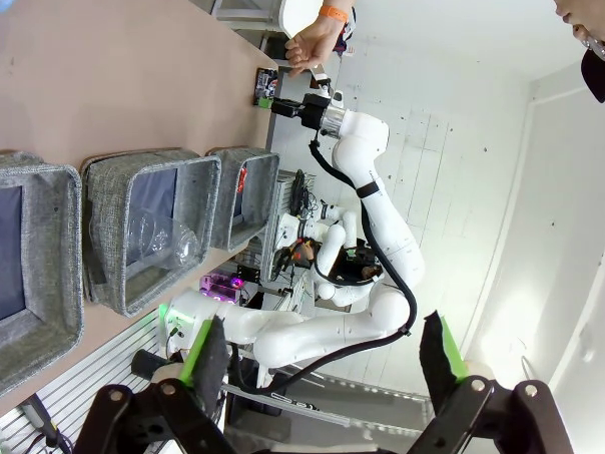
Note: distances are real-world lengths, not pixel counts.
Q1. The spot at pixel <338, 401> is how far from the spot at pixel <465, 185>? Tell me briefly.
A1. Roughly 2.75 m in a straight line.

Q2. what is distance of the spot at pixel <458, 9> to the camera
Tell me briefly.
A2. Depth: 1.99 m.

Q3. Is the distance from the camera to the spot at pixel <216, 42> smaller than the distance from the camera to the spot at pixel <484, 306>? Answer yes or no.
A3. Yes

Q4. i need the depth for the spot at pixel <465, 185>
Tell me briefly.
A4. 3.29 m from the camera.

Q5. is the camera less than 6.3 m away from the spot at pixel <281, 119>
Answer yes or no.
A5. Yes

